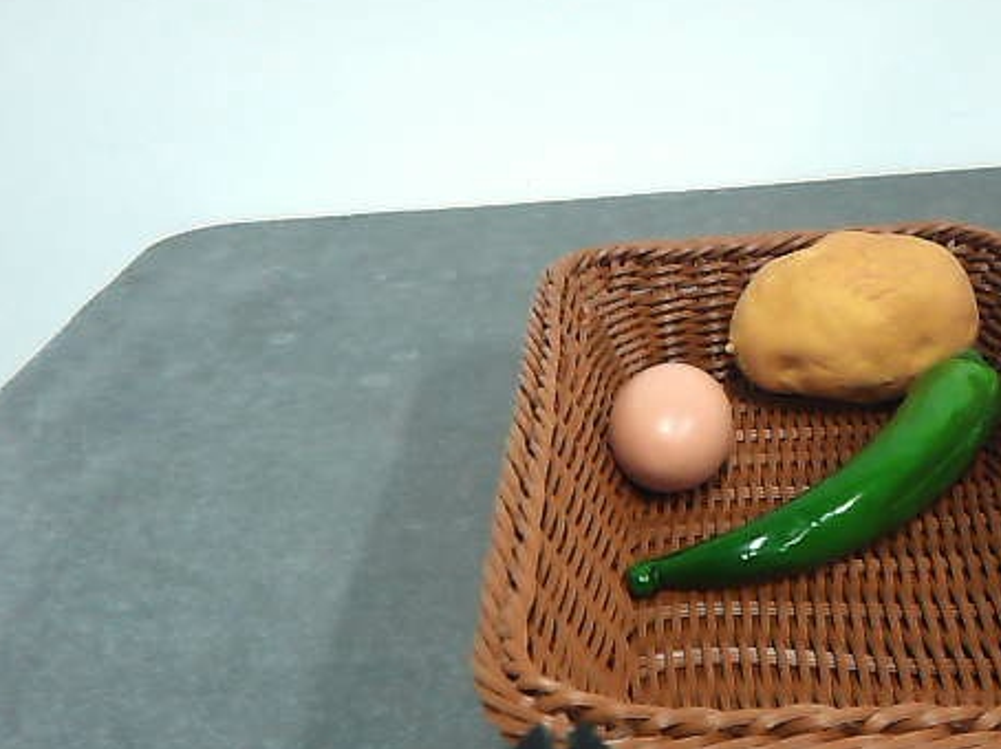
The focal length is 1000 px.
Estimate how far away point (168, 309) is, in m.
0.591
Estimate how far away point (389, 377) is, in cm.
48.5
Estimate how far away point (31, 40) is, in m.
0.642
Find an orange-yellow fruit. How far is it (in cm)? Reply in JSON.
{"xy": [856, 309], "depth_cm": 36.3}
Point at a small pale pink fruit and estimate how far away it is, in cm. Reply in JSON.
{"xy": [671, 421], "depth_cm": 33.7}
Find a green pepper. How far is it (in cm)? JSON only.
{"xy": [832, 507], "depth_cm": 30.9}
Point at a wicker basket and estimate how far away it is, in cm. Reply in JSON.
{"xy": [878, 747], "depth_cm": 19.2}
